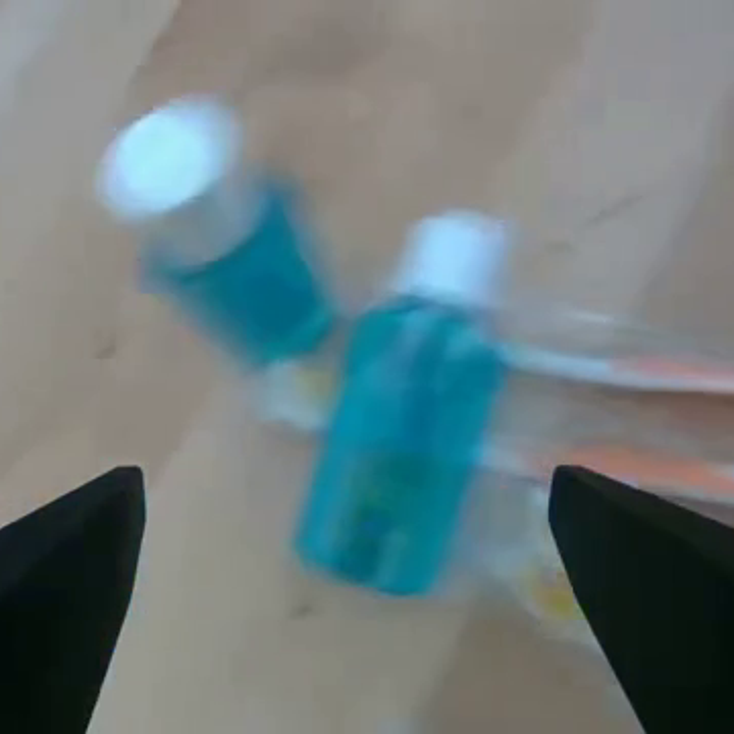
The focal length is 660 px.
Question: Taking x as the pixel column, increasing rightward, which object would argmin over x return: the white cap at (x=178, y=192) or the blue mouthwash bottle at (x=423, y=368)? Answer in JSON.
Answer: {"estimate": "the white cap"}

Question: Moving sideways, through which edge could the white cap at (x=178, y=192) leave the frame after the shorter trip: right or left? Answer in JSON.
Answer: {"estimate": "left"}

